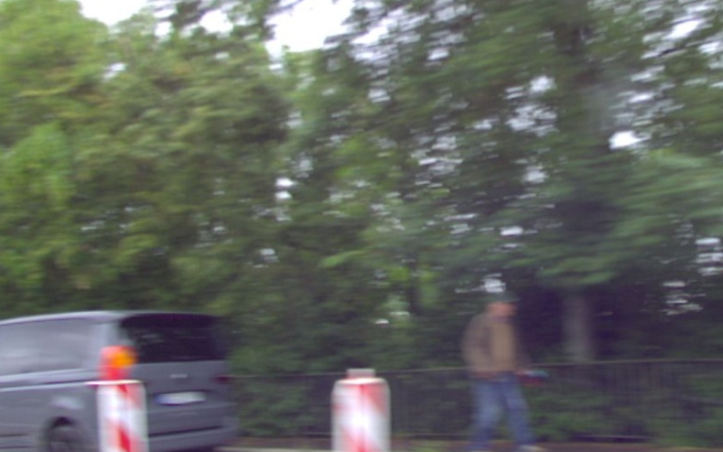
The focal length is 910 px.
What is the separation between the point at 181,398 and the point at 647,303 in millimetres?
6151

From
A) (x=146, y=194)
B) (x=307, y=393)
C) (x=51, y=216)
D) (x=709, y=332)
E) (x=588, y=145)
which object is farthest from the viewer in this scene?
(x=51, y=216)

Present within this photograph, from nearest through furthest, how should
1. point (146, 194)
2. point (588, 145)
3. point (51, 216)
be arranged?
point (588, 145)
point (146, 194)
point (51, 216)

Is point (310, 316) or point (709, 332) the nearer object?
point (709, 332)

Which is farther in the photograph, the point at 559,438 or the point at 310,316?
the point at 310,316

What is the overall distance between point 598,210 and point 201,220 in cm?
648

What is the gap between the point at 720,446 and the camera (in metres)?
9.60

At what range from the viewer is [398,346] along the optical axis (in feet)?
44.5

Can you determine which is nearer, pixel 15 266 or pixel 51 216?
pixel 15 266

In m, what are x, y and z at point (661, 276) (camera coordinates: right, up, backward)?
(3.41, -0.55, -10.10)

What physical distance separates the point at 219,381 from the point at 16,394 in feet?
7.25

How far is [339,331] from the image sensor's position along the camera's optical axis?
14.5 m

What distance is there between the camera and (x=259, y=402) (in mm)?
14519

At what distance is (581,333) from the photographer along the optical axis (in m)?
11.7

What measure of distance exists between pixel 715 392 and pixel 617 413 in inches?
65.7

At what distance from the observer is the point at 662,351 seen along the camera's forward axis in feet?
35.8

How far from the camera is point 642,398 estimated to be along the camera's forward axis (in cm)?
1179

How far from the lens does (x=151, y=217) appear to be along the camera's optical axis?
1698 centimetres

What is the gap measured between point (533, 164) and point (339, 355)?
623 cm

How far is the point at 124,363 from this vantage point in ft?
26.0

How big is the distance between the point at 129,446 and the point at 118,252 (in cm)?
903

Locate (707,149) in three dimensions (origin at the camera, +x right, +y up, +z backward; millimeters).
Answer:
(3767, 816, -9730)

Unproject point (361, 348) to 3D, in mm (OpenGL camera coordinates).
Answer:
(6, -1872, -14374)
